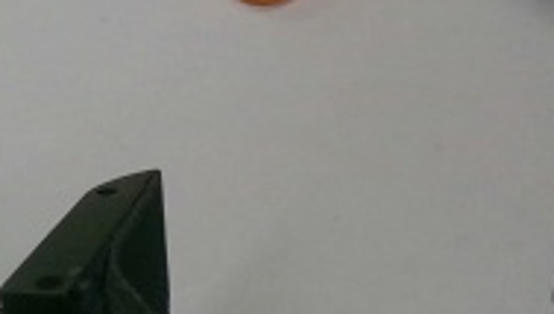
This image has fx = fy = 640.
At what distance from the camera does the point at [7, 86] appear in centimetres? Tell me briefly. The depth is 23.6 cm.
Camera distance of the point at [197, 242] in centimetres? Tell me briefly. Its depth is about 20.3 cm.
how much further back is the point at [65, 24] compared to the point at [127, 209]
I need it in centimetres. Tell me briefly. About 17.5 cm further away.
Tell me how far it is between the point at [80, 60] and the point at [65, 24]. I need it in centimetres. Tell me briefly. The distance is about 2.3 cm.
